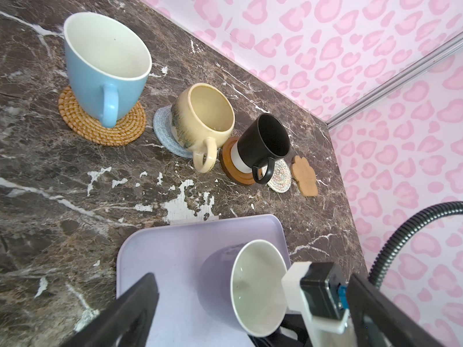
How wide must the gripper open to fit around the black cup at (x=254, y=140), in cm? 10.9 cm.
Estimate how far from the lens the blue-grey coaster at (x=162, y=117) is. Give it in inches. 13.8 in.
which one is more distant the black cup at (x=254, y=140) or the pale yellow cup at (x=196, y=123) The black cup.
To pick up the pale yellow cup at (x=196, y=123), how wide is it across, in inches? 4.3 in.
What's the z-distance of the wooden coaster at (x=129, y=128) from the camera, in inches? 12.1 in.
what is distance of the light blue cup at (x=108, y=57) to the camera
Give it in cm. 26.3 cm.
